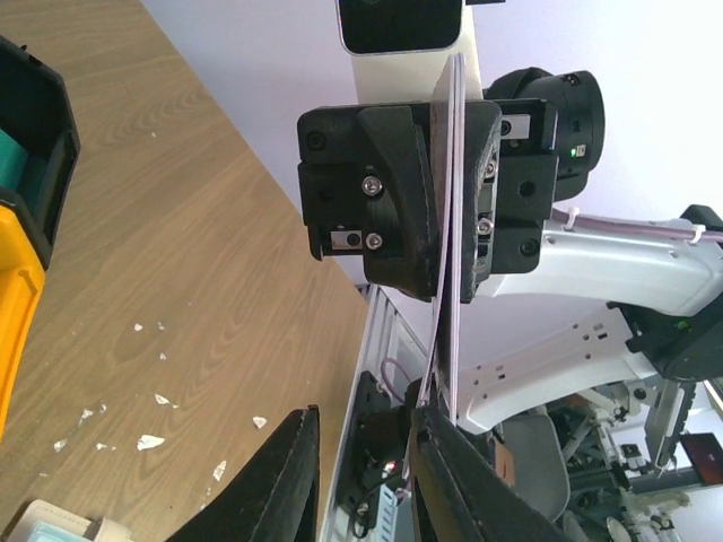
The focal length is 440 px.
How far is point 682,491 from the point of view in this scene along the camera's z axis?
9.436 ft

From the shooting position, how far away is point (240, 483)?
62 millimetres

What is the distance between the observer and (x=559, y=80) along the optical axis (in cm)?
23.7

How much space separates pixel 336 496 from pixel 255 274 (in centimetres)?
26.5

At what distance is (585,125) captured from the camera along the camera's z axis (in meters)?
0.228

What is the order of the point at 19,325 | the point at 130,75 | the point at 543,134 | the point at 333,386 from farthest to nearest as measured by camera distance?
the point at 333,386 > the point at 130,75 > the point at 19,325 > the point at 543,134

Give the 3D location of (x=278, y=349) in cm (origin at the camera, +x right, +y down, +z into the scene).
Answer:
(-9.2, 8.4, 50.4)

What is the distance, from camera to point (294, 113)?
2.133ft

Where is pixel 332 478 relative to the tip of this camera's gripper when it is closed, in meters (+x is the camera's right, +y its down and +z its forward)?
(-0.031, 0.193, 0.401)

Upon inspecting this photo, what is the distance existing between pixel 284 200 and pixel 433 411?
59.6 cm

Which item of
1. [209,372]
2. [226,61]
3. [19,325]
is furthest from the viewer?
[226,61]

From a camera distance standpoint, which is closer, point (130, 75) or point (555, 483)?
point (130, 75)

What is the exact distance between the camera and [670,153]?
1.960 feet

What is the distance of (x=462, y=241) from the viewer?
104 mm

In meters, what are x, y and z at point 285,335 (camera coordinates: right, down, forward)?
(-0.089, 0.071, 0.527)

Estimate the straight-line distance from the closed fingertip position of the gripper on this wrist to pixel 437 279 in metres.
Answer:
0.039

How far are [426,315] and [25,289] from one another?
670 millimetres

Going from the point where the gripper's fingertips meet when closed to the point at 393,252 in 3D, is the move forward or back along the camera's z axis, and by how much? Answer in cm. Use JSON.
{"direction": "forward", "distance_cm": 6.7}

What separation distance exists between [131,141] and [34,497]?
12.66 inches

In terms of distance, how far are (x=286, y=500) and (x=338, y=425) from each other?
0.499 metres

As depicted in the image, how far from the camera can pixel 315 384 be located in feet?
1.769

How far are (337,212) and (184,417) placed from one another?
0.268 metres

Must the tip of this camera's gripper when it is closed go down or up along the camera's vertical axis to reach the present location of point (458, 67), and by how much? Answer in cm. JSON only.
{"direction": "up", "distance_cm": 7.7}

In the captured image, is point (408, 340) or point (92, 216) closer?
point (92, 216)

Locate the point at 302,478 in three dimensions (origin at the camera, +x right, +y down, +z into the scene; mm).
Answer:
(-11, 37, 80)

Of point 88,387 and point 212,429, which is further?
point 212,429

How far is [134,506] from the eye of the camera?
0.303 meters
